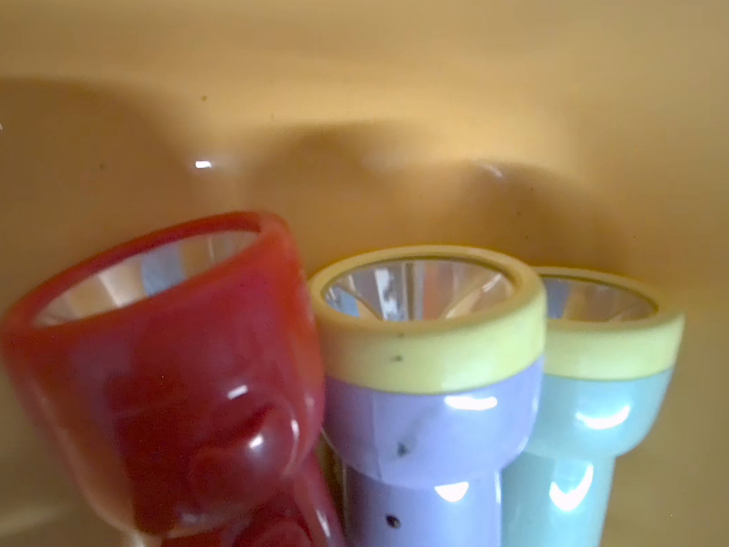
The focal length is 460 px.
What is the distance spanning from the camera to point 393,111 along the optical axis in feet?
0.335

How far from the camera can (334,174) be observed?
0.101 meters

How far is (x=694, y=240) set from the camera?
12.5 cm

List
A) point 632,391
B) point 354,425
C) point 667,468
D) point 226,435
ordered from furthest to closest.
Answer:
point 667,468 > point 632,391 > point 354,425 > point 226,435

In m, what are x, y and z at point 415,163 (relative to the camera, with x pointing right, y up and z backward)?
(0.010, 0.023, -0.112)

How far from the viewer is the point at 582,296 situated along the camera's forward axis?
131 millimetres

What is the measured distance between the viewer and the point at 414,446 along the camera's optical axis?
0.271 ft

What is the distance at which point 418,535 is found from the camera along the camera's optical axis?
0.091 m

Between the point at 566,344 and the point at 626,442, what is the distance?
31mm

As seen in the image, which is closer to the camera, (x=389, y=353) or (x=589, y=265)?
(x=389, y=353)

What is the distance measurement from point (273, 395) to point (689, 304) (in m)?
0.112

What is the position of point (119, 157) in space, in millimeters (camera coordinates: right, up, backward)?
(-43, 19, -75)

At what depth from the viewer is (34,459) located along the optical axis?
0.251 feet

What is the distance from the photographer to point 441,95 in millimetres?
106

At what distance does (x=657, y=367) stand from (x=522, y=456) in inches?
1.33

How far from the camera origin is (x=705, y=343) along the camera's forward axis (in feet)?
0.426

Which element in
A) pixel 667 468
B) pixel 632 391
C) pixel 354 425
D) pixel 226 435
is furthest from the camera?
pixel 667 468

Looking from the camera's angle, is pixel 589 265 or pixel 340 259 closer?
pixel 340 259

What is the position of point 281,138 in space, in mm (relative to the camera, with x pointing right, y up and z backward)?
(-17, 24, -91)

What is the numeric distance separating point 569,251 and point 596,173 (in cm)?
2.3

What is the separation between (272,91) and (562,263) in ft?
0.320

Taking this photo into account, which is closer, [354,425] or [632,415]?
[354,425]
